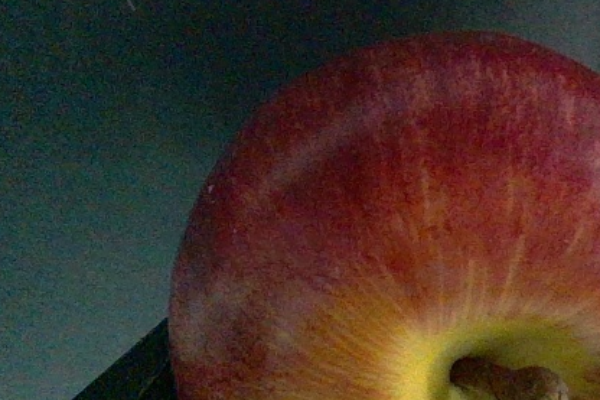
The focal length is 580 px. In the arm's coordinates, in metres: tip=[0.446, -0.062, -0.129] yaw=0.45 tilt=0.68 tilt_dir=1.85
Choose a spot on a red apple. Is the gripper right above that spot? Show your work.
Red apple: at (452, 293)
Spot straight below the gripper: (431, 311)
Gap right in the picture ≈ -0.006 m, after correcting for the viewing angle (in raw pixels, the point is right of the landing spot)
Gap up in the picture ≈ 0.005 m
Picture right, in the arm's axes = (cos(yaw), sin(yaw)) = (cos(0.45), sin(0.45)) = (0.900, 0.435)
Picture up, in the arm's axes = (-sin(yaw), cos(yaw)) = (-0.435, 0.900)
Move = gap right · picture right + gap up · picture up = -0.006 · (0.900, 0.435) + 0.005 · (-0.435, 0.900) = (-0.008, 0.002) m
New position = tip + move = (0.446, -0.062) + (-0.008, 0.002) = (0.438, -0.060) m
Length of the move = √((-0.008)² + 0.002²) = 0.008 m
Lined up (within 0.02 m)? 0.008 < 0.02, so yes
